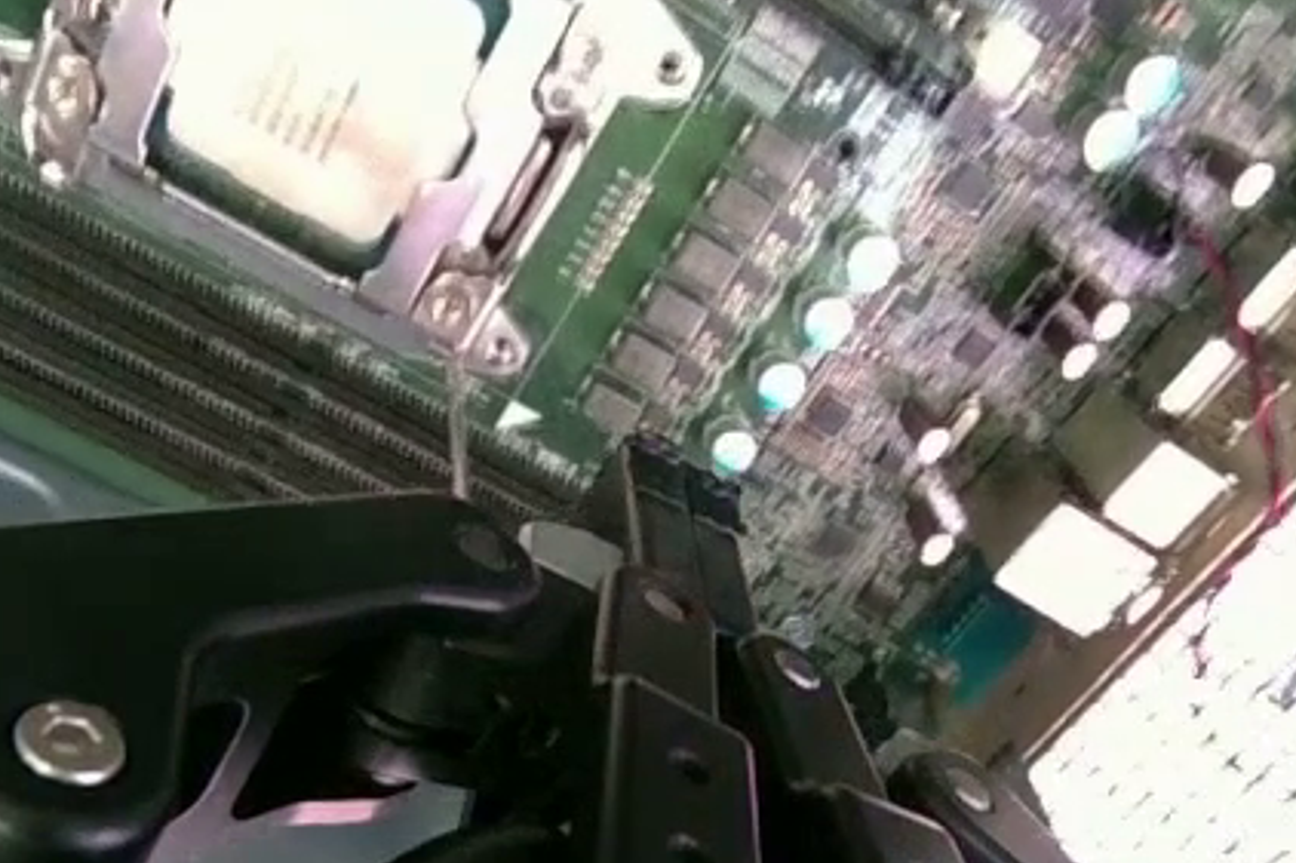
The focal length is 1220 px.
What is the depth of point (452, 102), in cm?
19.2
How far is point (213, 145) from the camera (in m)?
0.20
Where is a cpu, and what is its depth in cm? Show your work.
Location: (327, 69)
Opposite edges: (195, 6), (454, 159)
Span in the image = sqrt((454 - 195)**2 + (159 - 6)**2) = 301 px
Actual span ~ 4.5 cm
Distance = focal length * actual span / span in the image = 1220 * 4.5 / 301 = 18.2 cm
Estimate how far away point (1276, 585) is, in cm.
26.8
